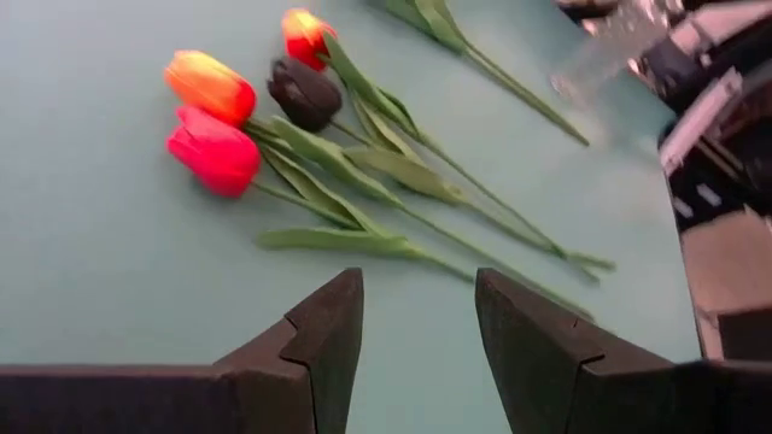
With x increasing to the right across the image, is the x-coordinate of the stem near (x=480, y=59) greater than that of the orange tulip near (x=212, y=89)?
(A) yes
(B) no
A
Is it accurate to tell a viewer of this photo that the stem near (x=480, y=59) sits on the right side of the dark tulip near (x=306, y=95)?
(A) no
(B) yes
B
In the camera's view, which way, left or right, should the red tulip near (x=212, y=148) be pushed to move it away from the gripper?
(A) right
(B) left
B
Shifting the gripper to the camera's left: is that moving closer to the dark tulip near (x=306, y=95)?
(A) yes
(B) no
A
If you were aiming the camera, would you swing it left or right to put the orange tulip near (x=212, y=89) dead centre?
(A) left
(B) right
A
